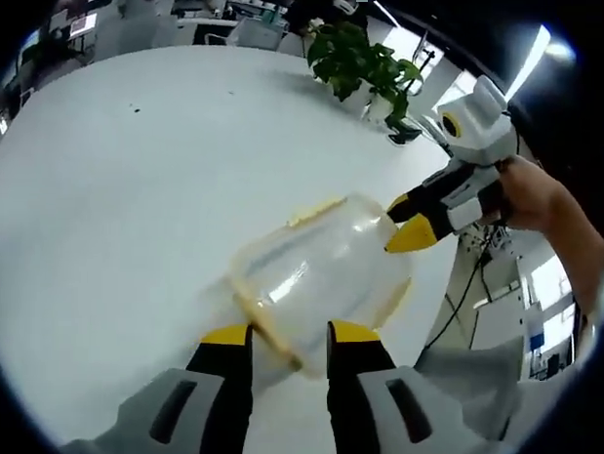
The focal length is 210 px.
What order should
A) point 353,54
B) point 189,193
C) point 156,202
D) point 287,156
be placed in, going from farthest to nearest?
1. point 353,54
2. point 287,156
3. point 189,193
4. point 156,202

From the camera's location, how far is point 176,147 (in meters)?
0.232

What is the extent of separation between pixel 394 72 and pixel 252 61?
0.480m

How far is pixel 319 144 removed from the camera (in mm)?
371

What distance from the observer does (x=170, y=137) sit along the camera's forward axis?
0.236 meters

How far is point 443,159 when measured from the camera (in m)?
0.917

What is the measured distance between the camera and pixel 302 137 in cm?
36.3

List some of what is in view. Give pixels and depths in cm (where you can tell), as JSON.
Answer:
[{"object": "white table", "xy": [140, 185], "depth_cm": 18.3}, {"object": "clear container", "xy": [325, 273]}]

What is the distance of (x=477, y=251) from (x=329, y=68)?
355.3cm

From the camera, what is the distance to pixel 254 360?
0.498 ft

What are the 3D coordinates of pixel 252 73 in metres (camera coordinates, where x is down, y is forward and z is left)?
(-0.442, 0.465, 0.143)

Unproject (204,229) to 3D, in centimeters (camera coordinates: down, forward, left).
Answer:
(0.3, 19.7, 10.0)

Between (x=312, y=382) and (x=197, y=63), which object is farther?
(x=197, y=63)

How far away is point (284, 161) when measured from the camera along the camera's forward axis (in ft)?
0.994

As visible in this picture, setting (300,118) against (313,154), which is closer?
(313,154)

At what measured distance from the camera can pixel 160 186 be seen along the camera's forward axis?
0.195 m

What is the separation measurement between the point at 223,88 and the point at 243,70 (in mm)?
179

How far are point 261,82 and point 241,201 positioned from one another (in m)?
0.412
